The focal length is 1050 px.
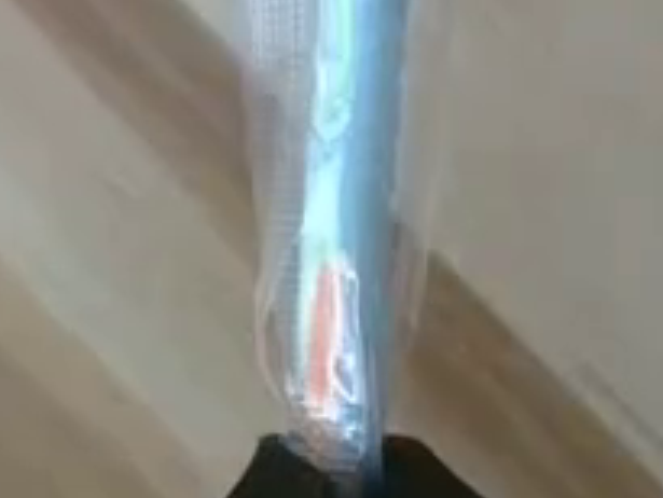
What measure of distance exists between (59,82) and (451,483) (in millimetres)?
85

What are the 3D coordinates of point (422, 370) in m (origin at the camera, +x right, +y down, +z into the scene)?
(0.012, 0.016, 0.141)

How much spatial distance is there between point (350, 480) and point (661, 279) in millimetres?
61

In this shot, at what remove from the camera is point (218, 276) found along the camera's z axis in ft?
0.47

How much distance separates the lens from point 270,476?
0.09 meters

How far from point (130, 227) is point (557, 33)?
62 millimetres

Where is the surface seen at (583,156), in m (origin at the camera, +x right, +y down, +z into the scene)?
(0.032, -0.012, 0.138)

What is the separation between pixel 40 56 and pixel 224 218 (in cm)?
3.5

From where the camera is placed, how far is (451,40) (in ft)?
0.46

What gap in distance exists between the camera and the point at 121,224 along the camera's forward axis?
14.6 centimetres

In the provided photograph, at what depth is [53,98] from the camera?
0.482ft

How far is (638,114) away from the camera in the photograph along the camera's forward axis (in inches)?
5.39

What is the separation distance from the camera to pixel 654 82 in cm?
13.7

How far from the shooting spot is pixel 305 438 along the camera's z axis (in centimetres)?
10.4
